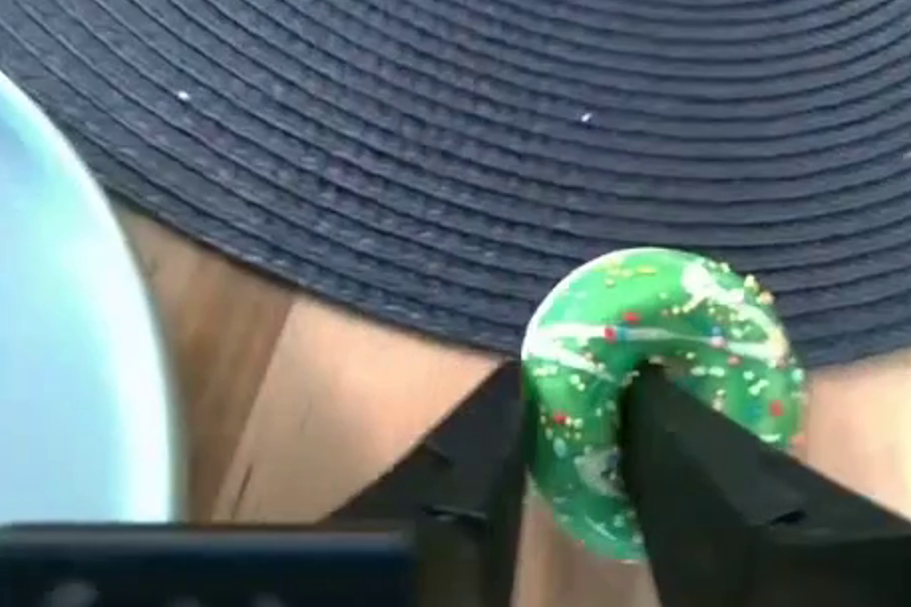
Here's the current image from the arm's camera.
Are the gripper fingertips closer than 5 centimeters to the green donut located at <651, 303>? Yes.
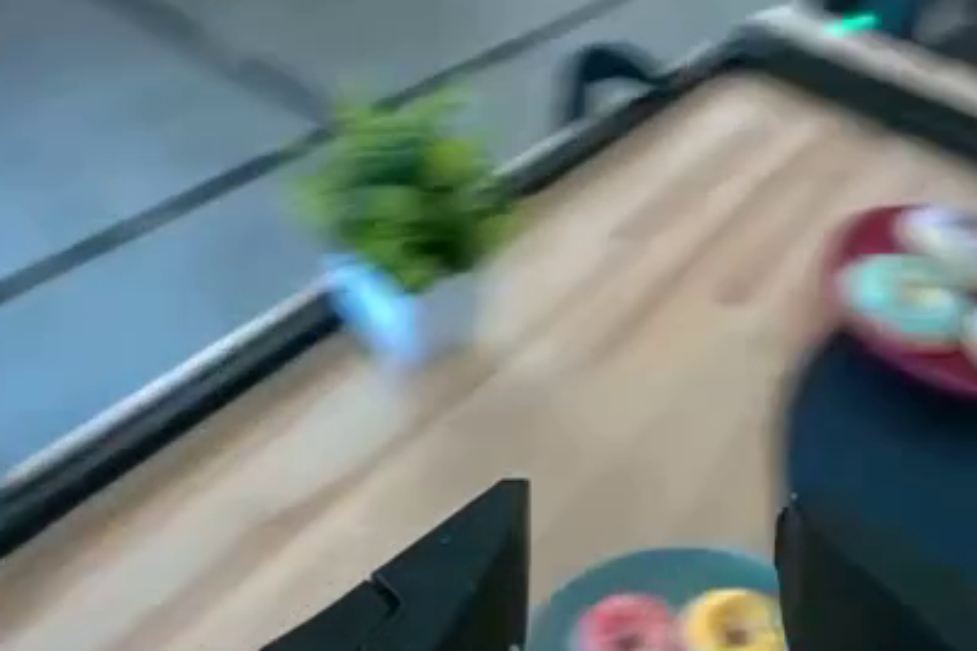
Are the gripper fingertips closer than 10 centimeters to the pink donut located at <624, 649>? No.
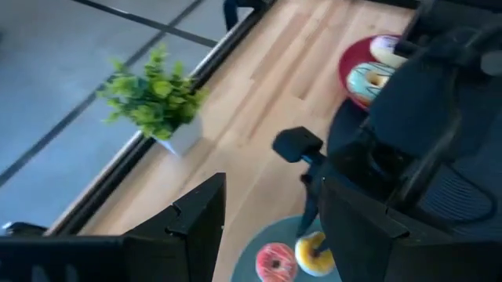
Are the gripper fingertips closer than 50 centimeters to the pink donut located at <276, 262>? Yes.
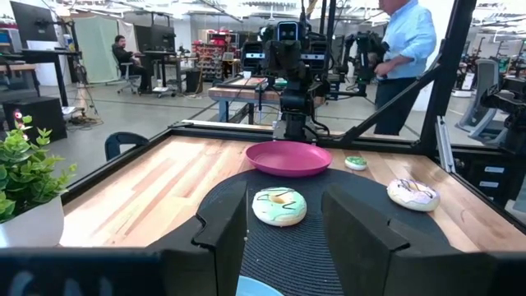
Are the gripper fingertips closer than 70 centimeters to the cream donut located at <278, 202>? Yes.
